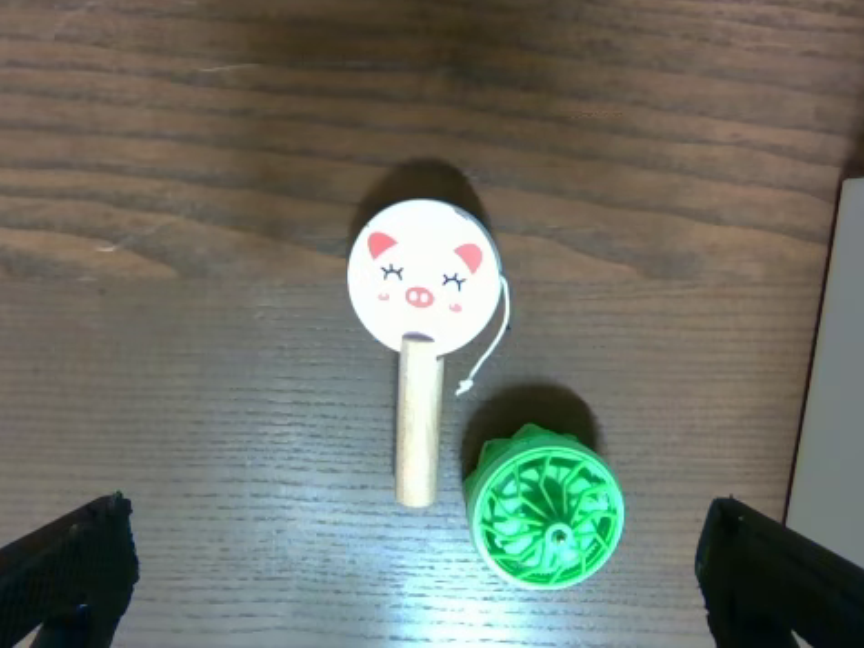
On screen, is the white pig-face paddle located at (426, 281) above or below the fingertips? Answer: above
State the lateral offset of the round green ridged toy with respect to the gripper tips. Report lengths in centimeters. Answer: right 4 cm
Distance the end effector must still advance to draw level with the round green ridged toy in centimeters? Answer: about 8 cm
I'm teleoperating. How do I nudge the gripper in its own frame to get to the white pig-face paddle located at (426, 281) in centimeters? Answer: right 1 cm / up 0 cm / forward 10 cm
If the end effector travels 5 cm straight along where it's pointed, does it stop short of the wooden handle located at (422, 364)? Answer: yes
